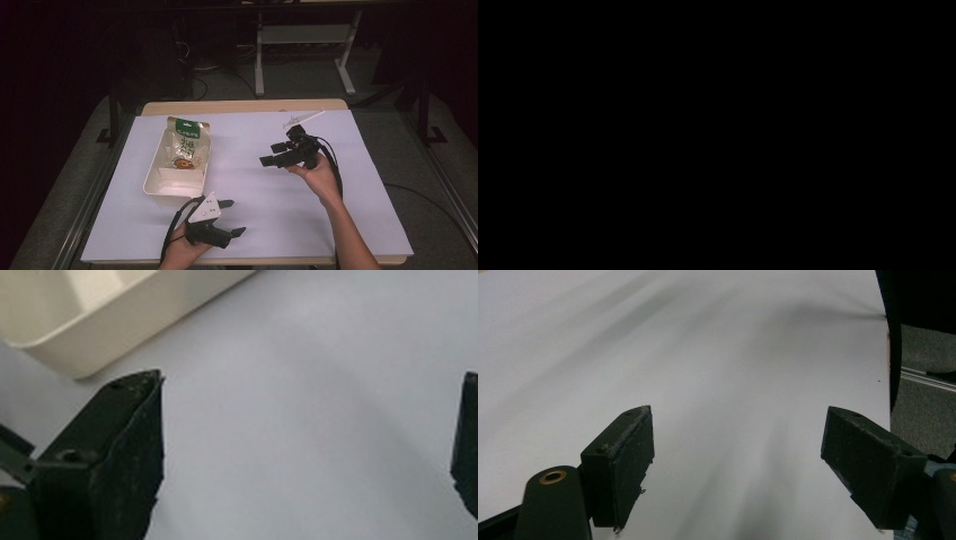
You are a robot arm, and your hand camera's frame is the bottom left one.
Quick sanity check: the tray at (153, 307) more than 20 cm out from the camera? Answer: Yes.
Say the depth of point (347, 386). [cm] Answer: ~25.0 cm.
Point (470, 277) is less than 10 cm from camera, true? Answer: No.
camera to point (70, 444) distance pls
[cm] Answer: ~7.5 cm.
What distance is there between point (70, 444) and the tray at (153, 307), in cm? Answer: ~21.6 cm.
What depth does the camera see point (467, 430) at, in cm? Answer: ~9.5 cm.
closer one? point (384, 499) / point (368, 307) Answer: Point (384, 499).
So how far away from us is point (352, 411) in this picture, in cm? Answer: ~24.3 cm.
